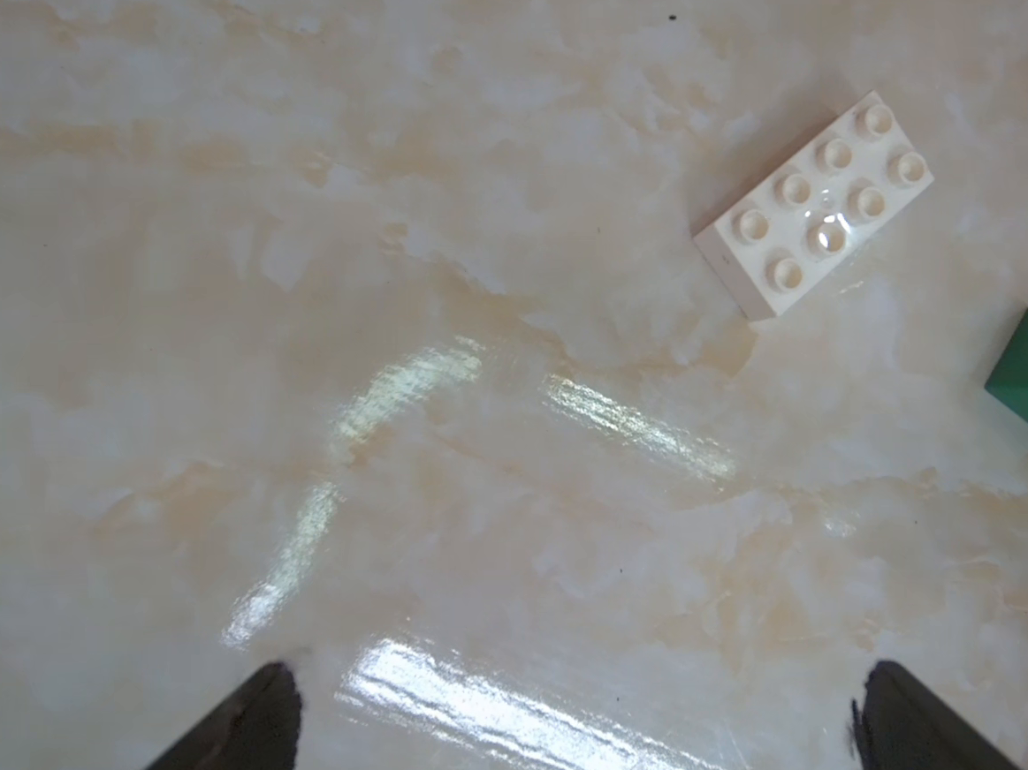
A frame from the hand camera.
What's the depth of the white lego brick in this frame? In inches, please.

Approximately 6.7 inches

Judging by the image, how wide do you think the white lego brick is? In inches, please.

Approximately 1.2 inches

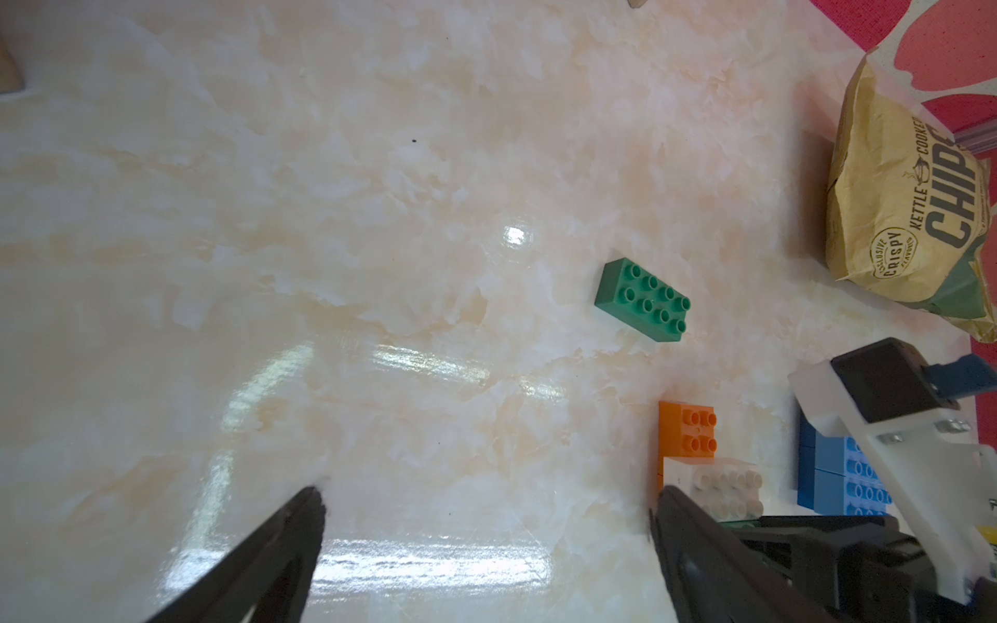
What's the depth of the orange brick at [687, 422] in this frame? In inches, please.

Approximately 9.4 inches

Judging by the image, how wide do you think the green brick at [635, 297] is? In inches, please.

Approximately 1.4 inches

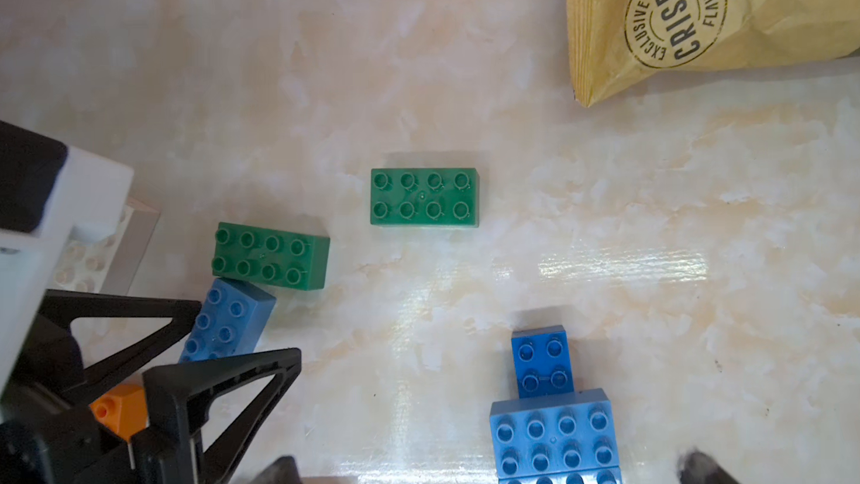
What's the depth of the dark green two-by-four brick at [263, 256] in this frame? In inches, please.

Approximately 9.5 inches

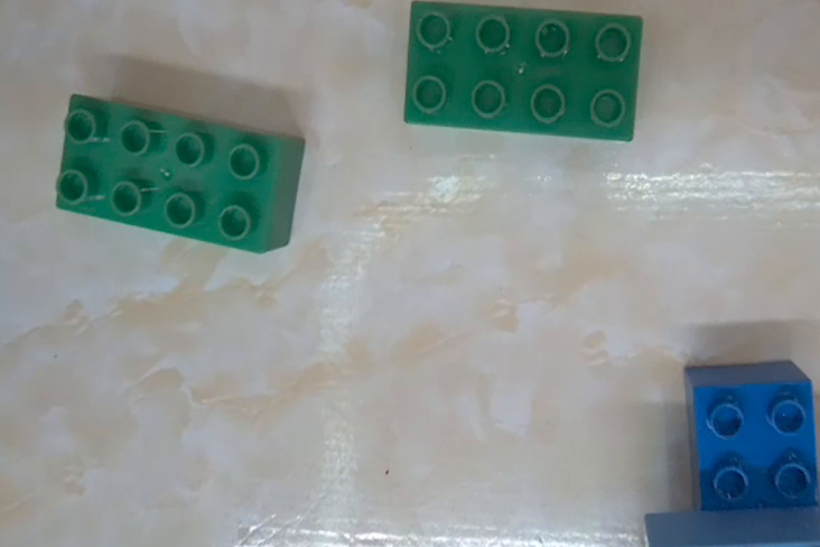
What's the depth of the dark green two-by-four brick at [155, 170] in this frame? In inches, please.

Approximately 8.6 inches

